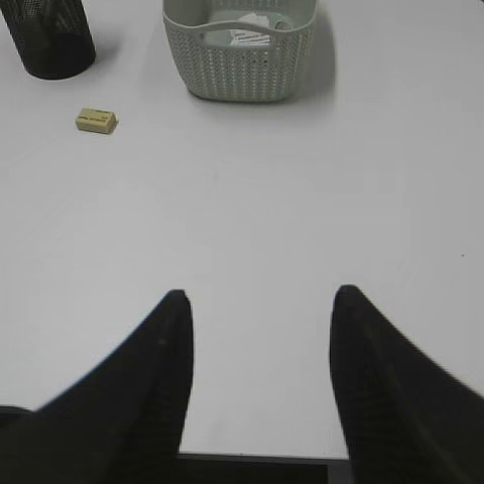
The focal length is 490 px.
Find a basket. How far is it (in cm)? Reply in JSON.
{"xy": [243, 71], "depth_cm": 48.3}
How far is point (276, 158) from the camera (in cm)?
47.7
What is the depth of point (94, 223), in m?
0.425
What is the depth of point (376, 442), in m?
0.085
